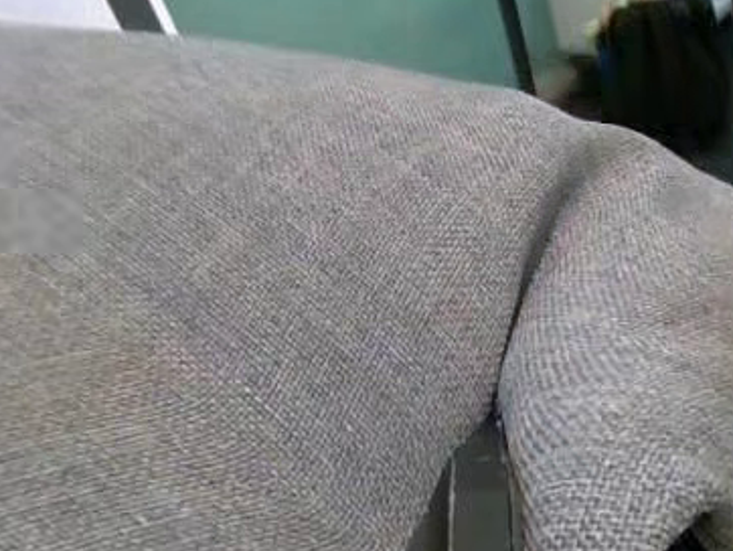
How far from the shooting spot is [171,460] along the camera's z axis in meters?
0.10

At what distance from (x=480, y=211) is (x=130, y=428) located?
5.8 centimetres

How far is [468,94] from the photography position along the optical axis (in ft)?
0.47

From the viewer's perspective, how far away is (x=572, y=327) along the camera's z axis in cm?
10.1

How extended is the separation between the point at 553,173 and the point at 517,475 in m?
0.06

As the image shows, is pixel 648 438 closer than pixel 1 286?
Yes

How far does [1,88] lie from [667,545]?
137 mm

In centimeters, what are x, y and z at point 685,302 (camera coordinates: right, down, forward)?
(4.2, 0.4, 10.5)

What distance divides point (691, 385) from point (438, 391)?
0.110 ft

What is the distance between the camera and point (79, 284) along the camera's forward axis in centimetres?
12.0

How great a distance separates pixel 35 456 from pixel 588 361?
0.214 feet

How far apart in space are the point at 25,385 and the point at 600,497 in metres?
0.07

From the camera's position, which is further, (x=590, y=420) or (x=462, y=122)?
(x=462, y=122)

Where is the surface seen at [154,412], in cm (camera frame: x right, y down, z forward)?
(-2.6, 1.7, 10.5)

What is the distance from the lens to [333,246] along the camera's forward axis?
12.3 cm

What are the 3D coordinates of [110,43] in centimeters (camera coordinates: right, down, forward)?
(-4.8, -4.3, 16.6)

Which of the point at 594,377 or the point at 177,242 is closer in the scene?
the point at 594,377

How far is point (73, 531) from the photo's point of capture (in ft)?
0.30

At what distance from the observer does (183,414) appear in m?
0.10

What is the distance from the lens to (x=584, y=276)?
0.11 metres

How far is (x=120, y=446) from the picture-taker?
0.10 meters
